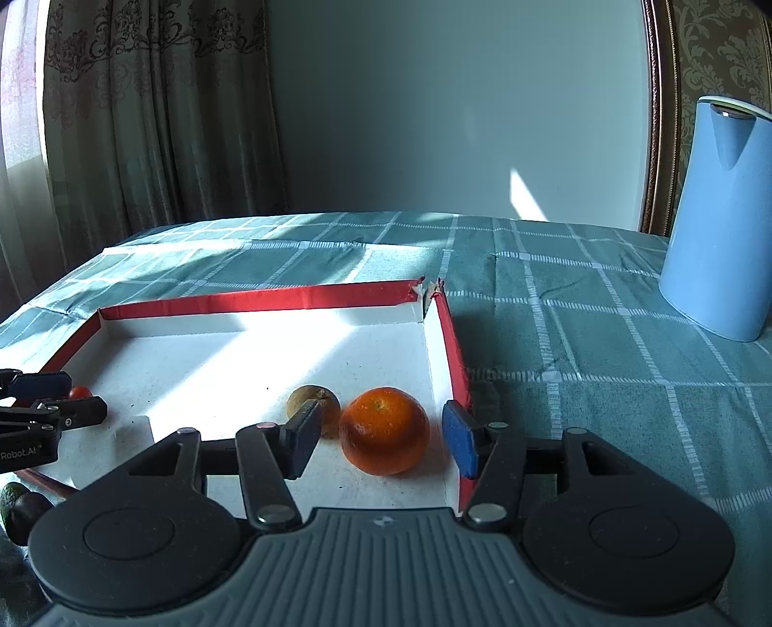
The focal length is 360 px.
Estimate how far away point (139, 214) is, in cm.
80.7
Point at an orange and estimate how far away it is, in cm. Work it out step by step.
Pixel: (384, 425)
Edges: (340, 440), (428, 422)
Size in pixels = sqrt((428 - 340)^2 + (440 - 422)^2) = 90 px
Actual size ≈ 4.2 cm
Distance = focal length * actual size / size in pixels = 360 * 4.2 / 90 = 16.8 cm
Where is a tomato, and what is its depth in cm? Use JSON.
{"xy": [78, 392], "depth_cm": 18.5}
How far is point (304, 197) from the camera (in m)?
1.290
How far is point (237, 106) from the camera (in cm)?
101.4
